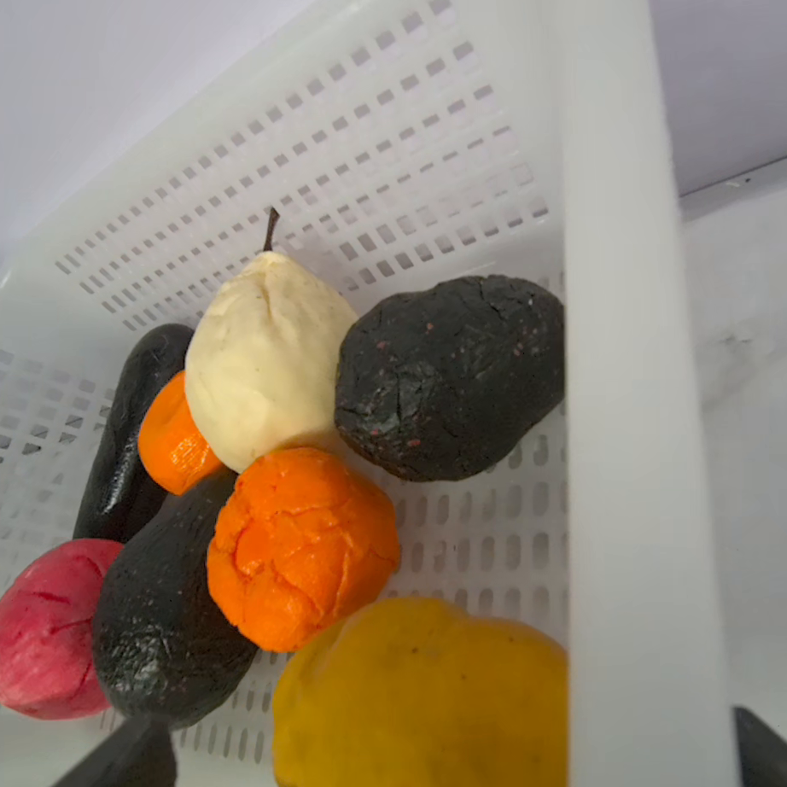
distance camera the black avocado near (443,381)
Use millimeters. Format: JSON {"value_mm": 170}
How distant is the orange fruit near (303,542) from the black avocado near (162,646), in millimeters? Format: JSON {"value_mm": 66}
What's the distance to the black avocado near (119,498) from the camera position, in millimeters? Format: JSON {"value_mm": 285}
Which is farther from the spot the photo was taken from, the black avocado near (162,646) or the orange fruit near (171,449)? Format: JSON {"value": "orange fruit"}
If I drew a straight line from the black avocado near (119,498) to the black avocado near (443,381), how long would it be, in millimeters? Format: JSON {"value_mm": 201}
